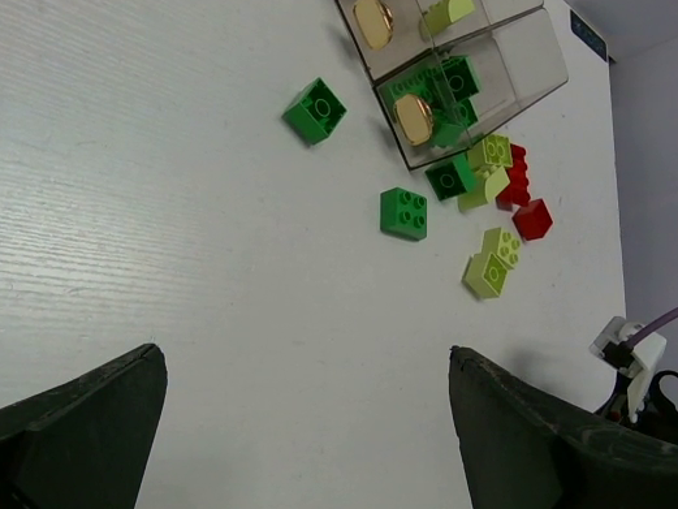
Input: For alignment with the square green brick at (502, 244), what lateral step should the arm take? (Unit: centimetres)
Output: Right: 17.7 centimeters
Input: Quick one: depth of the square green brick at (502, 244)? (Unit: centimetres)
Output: 49.2 centimeters
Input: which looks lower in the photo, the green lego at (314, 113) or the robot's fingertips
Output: The robot's fingertips
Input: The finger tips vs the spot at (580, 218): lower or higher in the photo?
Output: Lower
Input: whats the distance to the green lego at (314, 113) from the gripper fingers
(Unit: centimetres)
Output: 26.0 centimeters
